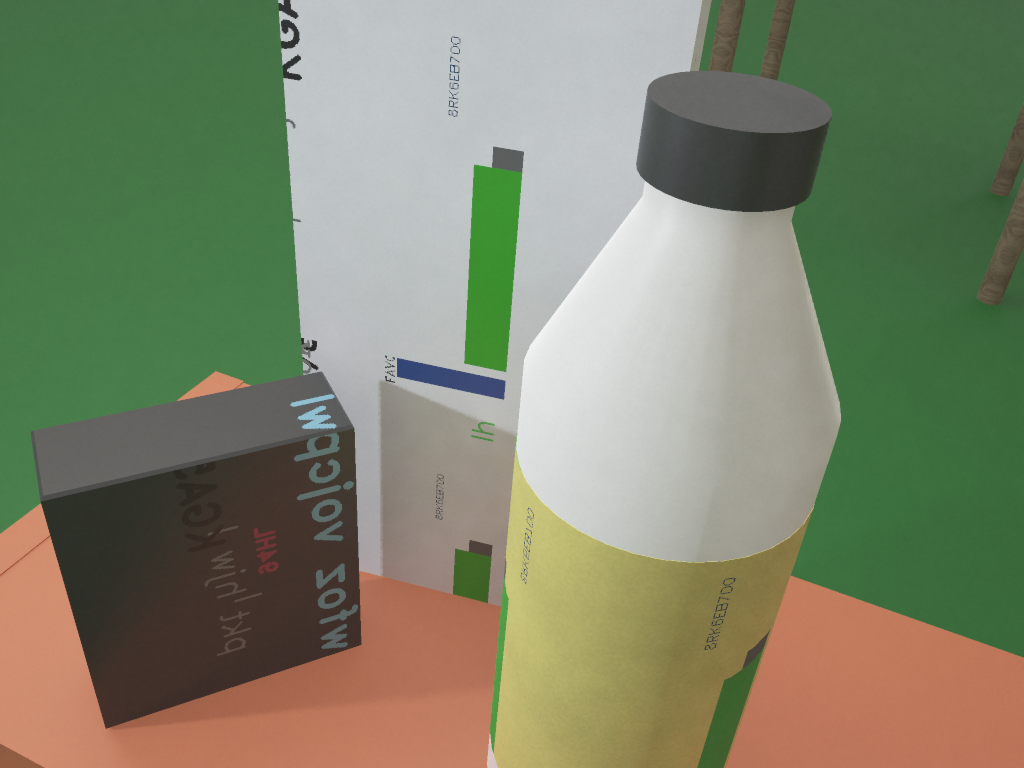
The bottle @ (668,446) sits 6.4 inches from the camera.
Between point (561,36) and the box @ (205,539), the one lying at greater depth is the box @ (205,539).
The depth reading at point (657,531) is 6.7 inches.
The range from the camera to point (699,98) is 6.1 inches.
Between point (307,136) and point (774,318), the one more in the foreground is point (774,318).
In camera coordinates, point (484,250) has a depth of 9.3 inches.
